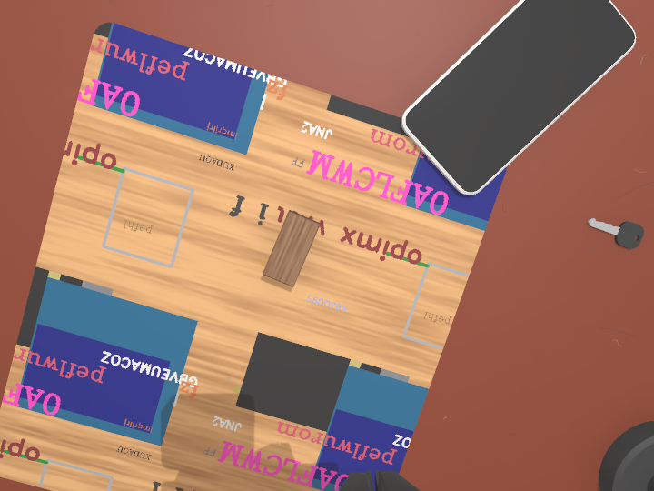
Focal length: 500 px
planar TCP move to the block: 4 centimetres left; 4 centimetres up
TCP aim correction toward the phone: 12 centimetres right; 15 centimetres up
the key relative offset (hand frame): 20 centimetres right; 5 centimetres up; 23 centimetres forward
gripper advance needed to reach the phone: 23 centimetres
